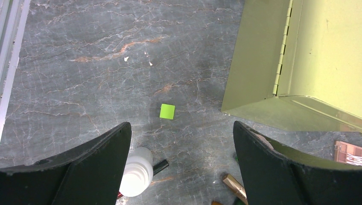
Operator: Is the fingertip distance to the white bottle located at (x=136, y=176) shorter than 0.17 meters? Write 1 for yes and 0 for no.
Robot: 1
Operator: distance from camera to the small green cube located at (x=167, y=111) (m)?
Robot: approx. 0.328 meters
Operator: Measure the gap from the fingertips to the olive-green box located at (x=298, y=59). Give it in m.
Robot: approx. 0.142 meters
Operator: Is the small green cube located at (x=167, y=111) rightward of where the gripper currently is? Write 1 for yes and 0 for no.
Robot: 0
